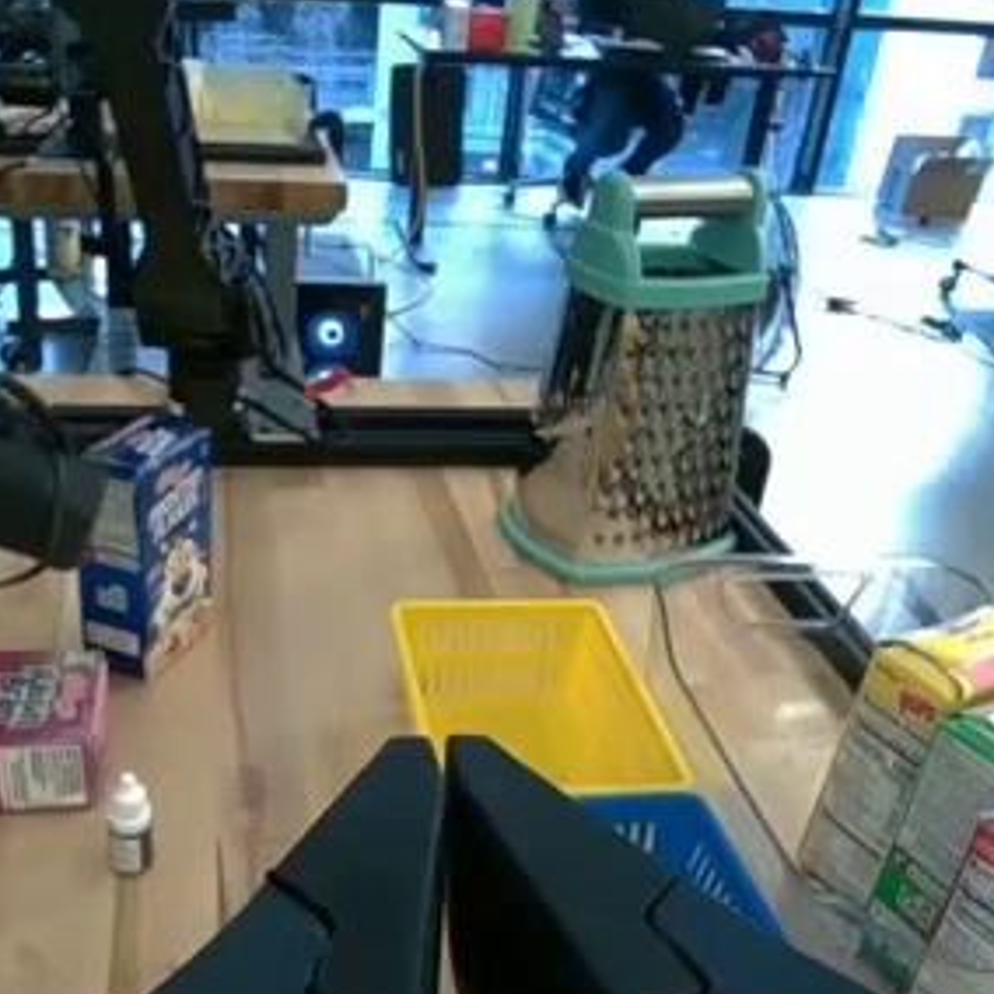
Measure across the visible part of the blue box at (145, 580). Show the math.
Physical size ≈ 13.8 cm
Opposite edges: (141, 677), (152, 418)
Size in pixels = √((152 − 141)² + (677 − 418)²) = 259 px
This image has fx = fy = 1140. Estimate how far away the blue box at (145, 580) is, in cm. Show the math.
Depth = focal length × physical size / size in pixels = 1140 × 13.8 / 259 = 60.7 cm
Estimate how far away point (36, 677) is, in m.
0.543
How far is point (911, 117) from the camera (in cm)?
455.6
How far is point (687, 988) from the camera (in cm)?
6.0
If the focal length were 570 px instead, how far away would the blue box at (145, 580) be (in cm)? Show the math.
Depth = focal length × physical size / size in pixels = 570 × 13.8 / 259 = 30.4 cm
